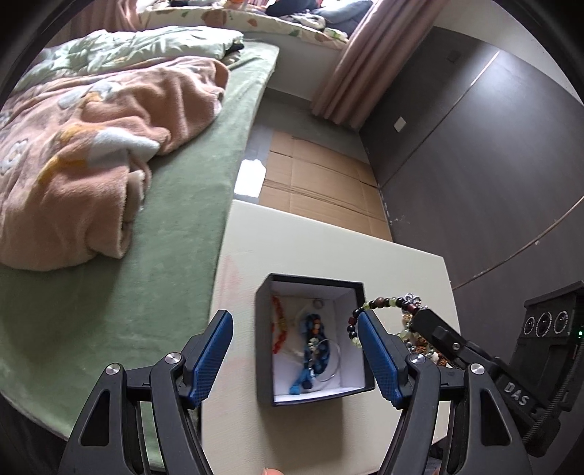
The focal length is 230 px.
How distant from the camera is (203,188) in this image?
0.926 ft

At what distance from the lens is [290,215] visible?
12.32 inches

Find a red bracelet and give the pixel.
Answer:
(280,323)

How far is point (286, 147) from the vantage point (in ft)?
3.72

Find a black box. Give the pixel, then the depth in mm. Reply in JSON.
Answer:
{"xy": [264, 347], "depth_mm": 186}

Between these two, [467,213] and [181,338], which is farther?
[467,213]

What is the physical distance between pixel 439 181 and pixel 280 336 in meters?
0.97

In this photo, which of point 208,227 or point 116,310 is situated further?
point 208,227

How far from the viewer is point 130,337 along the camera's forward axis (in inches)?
6.59

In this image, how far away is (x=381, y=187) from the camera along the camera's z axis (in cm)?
123.4

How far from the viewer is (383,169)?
1232mm

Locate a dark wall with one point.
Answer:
(475,146)

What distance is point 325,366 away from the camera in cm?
22.1

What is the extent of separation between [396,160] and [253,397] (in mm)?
1315

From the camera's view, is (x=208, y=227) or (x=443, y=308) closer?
(x=208, y=227)

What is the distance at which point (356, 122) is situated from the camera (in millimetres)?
1422

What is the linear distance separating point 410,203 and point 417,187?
3.49 inches

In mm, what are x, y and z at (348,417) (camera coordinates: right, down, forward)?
(64, 190, 205)

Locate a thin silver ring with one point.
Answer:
(330, 360)

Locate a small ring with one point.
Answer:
(318,302)

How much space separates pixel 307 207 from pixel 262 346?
2.726 ft

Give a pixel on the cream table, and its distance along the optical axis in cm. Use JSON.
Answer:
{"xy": [314, 241], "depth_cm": 30.7}

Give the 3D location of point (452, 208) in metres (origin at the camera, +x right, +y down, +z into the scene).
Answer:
(0.643, -0.184, 0.729)
